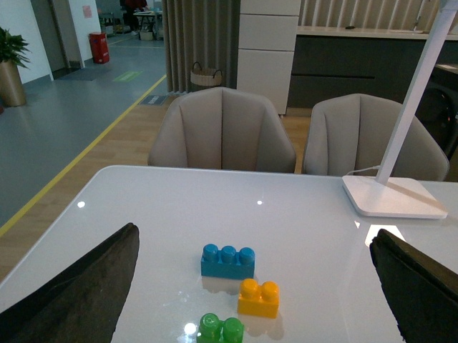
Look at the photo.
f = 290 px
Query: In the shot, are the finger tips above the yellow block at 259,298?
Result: Yes.
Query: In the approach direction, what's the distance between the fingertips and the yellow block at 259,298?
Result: 20.5 centimeters.
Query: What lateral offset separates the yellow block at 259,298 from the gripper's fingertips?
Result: 3.9 centimeters right.
